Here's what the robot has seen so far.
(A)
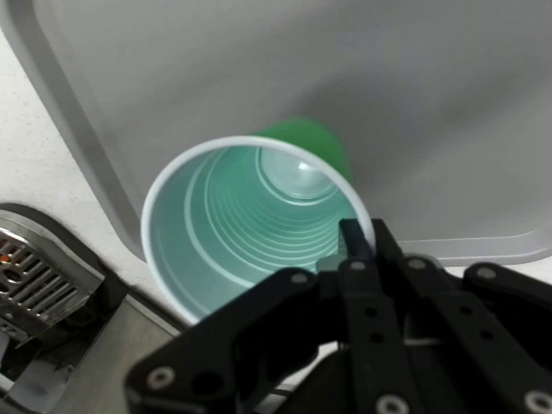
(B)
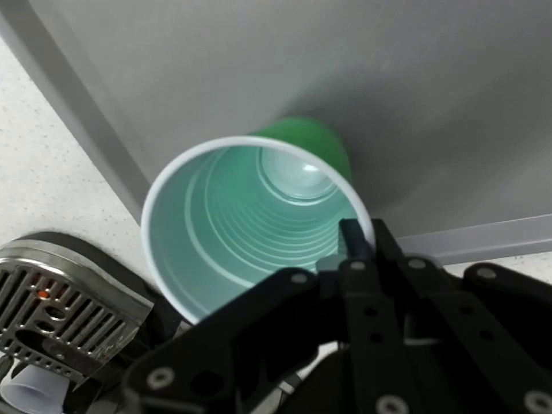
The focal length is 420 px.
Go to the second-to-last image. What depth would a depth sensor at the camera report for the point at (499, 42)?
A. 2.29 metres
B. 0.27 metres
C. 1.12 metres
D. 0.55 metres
B. 0.27 metres
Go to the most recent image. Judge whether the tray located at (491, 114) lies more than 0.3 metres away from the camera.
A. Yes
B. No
B. No
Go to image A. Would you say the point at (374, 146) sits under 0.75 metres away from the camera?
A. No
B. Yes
B. Yes
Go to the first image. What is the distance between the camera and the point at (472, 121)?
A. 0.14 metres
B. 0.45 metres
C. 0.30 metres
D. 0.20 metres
C. 0.30 metres
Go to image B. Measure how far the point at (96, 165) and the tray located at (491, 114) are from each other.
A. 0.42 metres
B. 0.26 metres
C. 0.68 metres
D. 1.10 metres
B. 0.26 metres
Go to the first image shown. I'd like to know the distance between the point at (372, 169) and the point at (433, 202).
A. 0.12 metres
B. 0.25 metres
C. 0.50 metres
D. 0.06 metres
D. 0.06 metres
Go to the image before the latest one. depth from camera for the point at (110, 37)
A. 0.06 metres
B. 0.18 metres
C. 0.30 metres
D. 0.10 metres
C. 0.30 metres
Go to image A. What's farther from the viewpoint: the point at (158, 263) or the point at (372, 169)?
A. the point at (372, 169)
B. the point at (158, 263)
A. the point at (372, 169)
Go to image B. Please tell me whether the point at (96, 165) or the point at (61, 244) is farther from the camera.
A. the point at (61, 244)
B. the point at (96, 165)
A. the point at (61, 244)
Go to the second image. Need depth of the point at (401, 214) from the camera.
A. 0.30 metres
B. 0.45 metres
A. 0.30 metres
